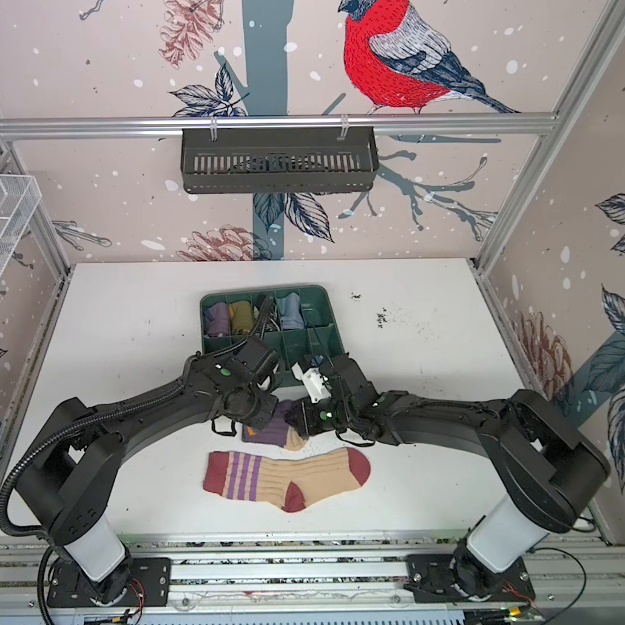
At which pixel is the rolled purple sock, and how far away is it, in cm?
(220, 317), 102.3 cm
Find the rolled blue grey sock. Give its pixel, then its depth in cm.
(292, 318), 102.1 cm
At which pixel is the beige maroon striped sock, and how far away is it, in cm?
(291, 483), 84.1 cm
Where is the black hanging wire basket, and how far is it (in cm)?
(263, 164), 107.4 cm
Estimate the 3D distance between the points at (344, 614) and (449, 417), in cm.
40.7
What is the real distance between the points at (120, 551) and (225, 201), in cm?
79.0
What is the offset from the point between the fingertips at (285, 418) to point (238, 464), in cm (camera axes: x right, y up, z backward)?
-9.6, -8.1, 3.4
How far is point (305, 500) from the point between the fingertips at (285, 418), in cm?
15.7
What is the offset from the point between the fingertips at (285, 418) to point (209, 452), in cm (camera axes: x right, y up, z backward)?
-15.5, -6.3, 2.0
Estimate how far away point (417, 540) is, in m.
0.806
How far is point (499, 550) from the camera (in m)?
0.599
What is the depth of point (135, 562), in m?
0.756
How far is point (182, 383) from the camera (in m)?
0.597
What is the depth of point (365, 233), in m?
1.201
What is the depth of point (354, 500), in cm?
84.0
